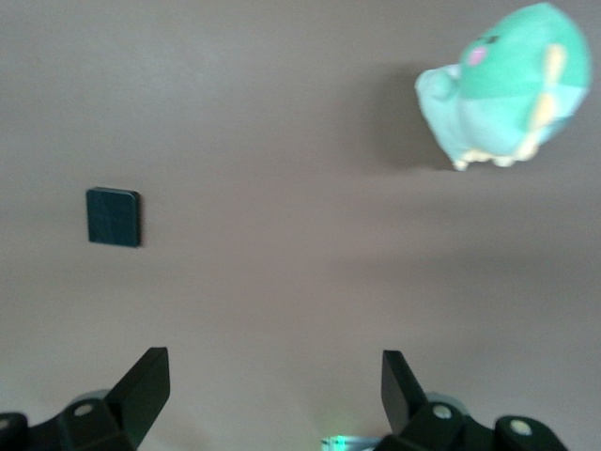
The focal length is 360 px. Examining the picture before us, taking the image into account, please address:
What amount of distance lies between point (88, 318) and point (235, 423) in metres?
0.307

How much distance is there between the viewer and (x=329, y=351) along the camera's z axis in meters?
0.589

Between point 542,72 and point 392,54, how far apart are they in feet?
0.688

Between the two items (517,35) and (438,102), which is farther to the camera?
(438,102)

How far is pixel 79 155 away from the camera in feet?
1.698

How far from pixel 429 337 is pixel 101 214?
533 millimetres

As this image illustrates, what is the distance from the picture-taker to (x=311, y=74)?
47.5 centimetres

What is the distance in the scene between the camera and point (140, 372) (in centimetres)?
12.8

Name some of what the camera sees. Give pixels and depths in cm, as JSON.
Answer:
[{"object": "phone", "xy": [115, 216], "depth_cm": 52.6}]

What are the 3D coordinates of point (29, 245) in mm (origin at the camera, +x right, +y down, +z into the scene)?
(-425, 29, 559)

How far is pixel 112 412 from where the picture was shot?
0.370 feet

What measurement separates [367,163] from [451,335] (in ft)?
1.000

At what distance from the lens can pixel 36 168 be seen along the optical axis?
525mm

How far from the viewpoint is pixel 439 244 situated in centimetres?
53.2

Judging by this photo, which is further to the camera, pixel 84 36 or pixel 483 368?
pixel 483 368

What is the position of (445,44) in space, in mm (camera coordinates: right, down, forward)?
(182, -232, 459)

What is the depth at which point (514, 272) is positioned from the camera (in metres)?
0.539
